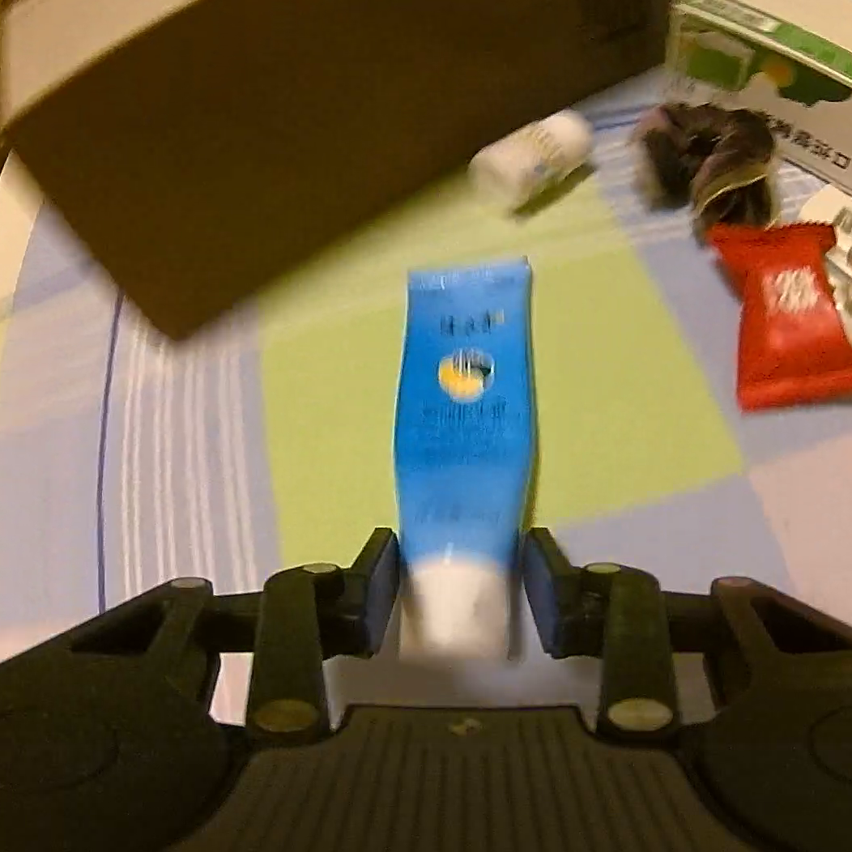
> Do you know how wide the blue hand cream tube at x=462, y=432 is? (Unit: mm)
roughly 39 millimetres
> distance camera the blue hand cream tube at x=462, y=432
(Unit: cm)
roughly 17.2 centimetres
